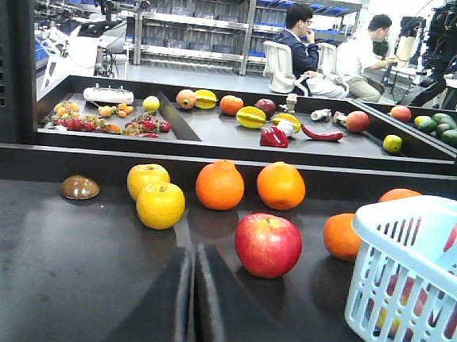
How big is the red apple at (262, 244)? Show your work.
Physical span ≈ 9.6 cm
Edges: (234, 238), (300, 254)
Span in pixels = sqrt((300 - 234)^2 + (254 - 238)^2) = 68 px
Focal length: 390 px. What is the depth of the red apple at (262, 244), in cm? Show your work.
Distance from the camera = focal length * physical span / span in pixels = 390 * 9.6 / 68 = 55.1 cm
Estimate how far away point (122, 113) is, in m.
1.32
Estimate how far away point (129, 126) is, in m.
1.13
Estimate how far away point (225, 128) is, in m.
1.33
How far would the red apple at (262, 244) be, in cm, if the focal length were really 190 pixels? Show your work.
Distance from the camera = focal length * physical span / span in pixels = 190 * 9.6 / 68 = 26.8 cm
